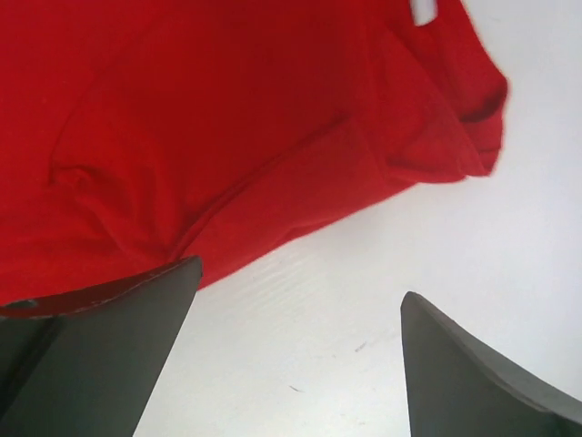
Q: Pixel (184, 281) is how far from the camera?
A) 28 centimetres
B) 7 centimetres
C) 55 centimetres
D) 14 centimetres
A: D) 14 centimetres
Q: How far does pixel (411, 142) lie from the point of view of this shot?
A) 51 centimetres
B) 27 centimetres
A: B) 27 centimetres
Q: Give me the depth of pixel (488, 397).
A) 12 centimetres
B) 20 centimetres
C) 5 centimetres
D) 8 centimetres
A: D) 8 centimetres
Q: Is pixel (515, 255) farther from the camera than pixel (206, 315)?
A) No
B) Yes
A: B) Yes
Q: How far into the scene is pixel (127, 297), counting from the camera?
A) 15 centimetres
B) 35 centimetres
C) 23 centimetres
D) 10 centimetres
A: D) 10 centimetres
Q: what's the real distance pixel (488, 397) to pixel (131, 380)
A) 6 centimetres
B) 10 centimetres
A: B) 10 centimetres
